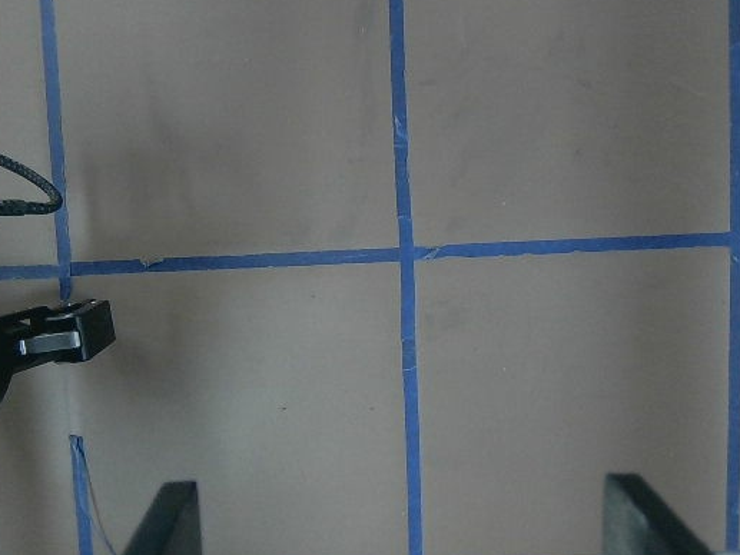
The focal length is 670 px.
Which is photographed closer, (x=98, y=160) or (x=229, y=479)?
(x=98, y=160)

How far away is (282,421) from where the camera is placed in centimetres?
49.3

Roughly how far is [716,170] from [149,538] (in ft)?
1.57

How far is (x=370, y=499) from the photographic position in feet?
1.65

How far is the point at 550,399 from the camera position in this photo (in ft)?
1.64

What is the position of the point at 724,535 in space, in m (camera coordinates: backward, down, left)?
(-0.518, 0.196, -0.269)

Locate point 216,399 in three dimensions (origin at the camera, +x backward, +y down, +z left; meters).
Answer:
(-0.488, 0.090, 0.113)

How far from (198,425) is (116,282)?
0.12 m

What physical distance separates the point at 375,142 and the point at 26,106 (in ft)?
0.81

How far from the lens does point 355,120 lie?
0.47 m

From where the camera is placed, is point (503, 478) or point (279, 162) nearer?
point (279, 162)

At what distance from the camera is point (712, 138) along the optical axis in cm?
48.0

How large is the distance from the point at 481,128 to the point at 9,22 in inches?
13.34

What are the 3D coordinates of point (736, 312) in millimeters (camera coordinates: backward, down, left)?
(-497, 26, -268)

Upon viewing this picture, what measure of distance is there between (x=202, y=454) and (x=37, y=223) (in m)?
0.21

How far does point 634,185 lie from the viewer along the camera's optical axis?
482mm

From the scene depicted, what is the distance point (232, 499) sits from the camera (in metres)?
0.50

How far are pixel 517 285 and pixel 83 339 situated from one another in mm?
295

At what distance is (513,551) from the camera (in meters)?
0.51

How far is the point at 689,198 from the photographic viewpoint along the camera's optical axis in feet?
1.59

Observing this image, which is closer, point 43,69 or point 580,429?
point 43,69
